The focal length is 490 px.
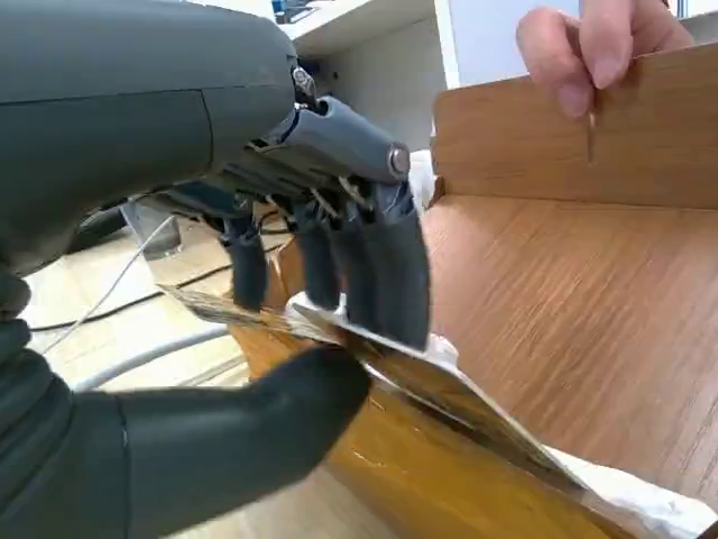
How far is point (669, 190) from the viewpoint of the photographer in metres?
0.237

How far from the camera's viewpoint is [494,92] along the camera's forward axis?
0.283 meters

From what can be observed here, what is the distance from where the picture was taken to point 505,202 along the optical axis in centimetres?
31.4

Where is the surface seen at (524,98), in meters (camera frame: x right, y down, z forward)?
(0.092, -0.095, 0.270)

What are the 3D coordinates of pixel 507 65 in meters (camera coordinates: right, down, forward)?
(0.150, -0.206, 0.492)

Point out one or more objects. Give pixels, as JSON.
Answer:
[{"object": "card", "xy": [423, 375]}]

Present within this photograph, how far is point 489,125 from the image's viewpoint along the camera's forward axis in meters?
0.297

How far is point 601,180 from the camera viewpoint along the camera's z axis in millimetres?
261

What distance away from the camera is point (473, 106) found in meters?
0.298

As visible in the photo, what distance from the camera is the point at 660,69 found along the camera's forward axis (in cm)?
21.4

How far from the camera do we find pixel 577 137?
259 millimetres
